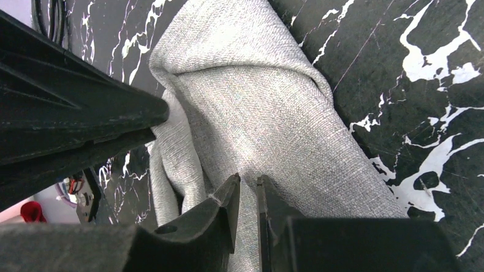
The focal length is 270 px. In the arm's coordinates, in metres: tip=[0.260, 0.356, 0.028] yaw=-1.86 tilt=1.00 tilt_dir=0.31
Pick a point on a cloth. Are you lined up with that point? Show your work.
Cloth: pixel (253, 125)
Going straight down, the gripper lands at: (253, 178)
Offset right in the picture: about 0.004 m
Offset up in the picture: about 0.030 m
Picture right, in the arm's axes = (cos(yaw), sin(yaw)) = (cos(-1.86), sin(-1.86)) = (-0.285, -0.958)
Picture up, in the arm's axes = (-sin(yaw), cos(yaw)) = (0.958, -0.285)
Move = offset right * picture right + offset up * picture up = 0.004 * (-0.285, -0.958) + 0.030 * (0.958, -0.285) = (0.028, -0.012) m
Target = tip + move = (0.260, 0.356) + (0.028, -0.012) = (0.288, 0.344) m
Distance to move = sqrt(0.028^2 + (-0.012)^2) = 0.030 m
Lined up (within 0.02 m)? 0.030 >= 0.02, so no
